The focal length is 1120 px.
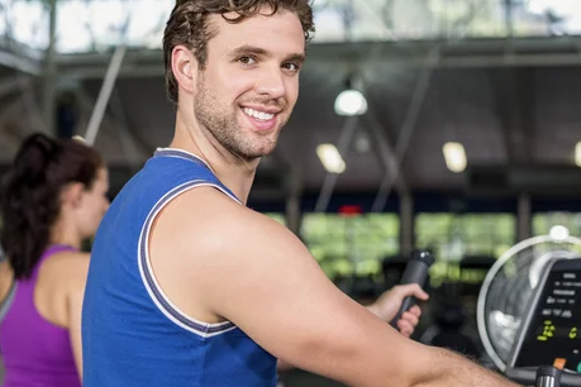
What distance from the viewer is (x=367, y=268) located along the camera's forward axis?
20719 mm

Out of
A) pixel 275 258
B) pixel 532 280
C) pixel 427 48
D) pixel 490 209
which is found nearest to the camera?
pixel 275 258

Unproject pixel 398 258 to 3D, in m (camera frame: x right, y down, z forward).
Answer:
(0.88, 0.53, 9.15)

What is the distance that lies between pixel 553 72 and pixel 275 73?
628 inches

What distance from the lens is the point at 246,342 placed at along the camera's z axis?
132 centimetres

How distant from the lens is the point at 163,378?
131 centimetres

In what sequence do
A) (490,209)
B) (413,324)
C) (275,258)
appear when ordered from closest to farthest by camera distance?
1. (275,258)
2. (413,324)
3. (490,209)

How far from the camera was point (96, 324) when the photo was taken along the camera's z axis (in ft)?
4.61

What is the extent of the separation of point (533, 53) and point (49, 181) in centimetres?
1430

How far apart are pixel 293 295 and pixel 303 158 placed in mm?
18604

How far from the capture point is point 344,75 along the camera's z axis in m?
17.2

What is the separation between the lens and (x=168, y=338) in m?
1.30

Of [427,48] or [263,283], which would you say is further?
[427,48]

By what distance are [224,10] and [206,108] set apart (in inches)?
5.1

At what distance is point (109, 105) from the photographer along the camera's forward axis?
19227 mm

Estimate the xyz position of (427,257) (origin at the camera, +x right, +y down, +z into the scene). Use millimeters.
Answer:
(246, 115, 2022)

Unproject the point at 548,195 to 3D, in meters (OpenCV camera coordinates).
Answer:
(4.18, 0.03, 18.12)

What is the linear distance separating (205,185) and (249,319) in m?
0.17

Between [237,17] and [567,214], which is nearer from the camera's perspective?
[237,17]

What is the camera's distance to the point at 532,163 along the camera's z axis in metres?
17.6

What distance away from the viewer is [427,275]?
2.07 meters

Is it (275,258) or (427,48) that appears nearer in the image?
(275,258)

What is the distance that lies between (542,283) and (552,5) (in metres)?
14.6
